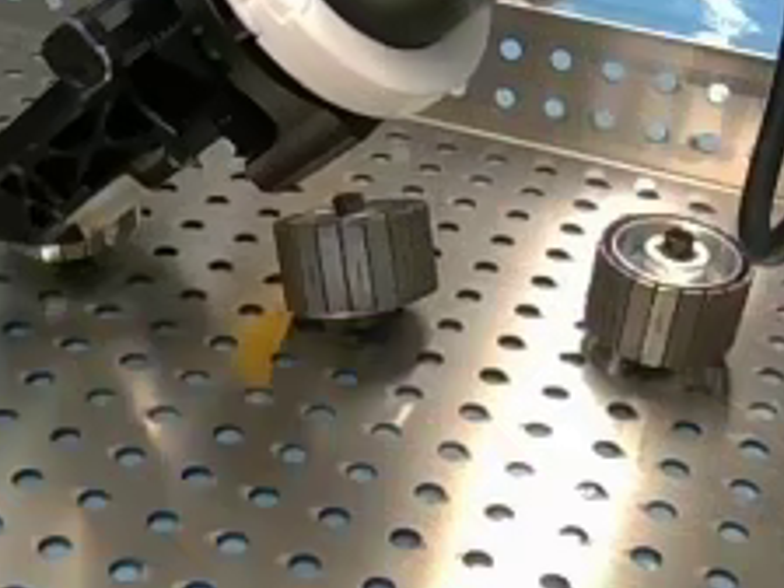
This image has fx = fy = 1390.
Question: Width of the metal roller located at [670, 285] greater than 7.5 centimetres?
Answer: No

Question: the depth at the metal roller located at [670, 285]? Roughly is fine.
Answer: 29 centimetres

